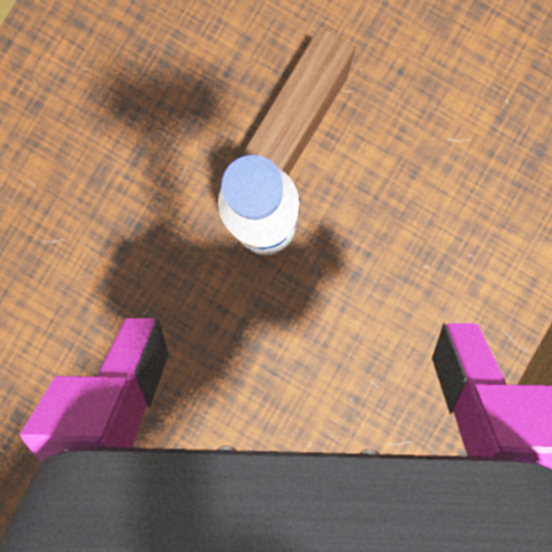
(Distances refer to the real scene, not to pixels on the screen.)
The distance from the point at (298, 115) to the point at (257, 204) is 118 millimetres.
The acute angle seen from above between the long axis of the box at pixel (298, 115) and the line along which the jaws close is 60°.
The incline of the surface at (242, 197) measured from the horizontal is 0°.
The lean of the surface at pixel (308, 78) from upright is 90°.
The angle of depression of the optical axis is 88°.
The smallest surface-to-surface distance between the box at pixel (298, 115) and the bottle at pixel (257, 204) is 7 millimetres.
